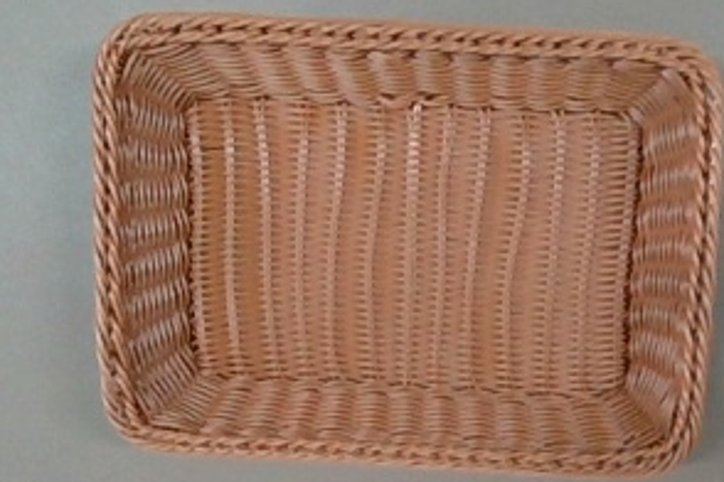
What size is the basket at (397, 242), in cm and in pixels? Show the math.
Physical size ≈ 34.5 cm
Edge pixels: (97, 230), (714, 259)
Size in the image = sqrt((714 - 97)^2 + (259 - 230)^2) = 618 px
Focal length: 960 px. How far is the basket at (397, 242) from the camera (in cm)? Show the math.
Distance = focal length * physical size / size in the image = 960 * 34.5 / 618 = 53.6 cm
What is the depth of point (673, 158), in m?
0.549
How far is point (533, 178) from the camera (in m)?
0.580
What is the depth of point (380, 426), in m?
0.572
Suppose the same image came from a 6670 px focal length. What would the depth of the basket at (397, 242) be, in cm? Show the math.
Distance = focal length * physical size / size in the image = 6670 * 34.5 / 618 = 372.4 cm
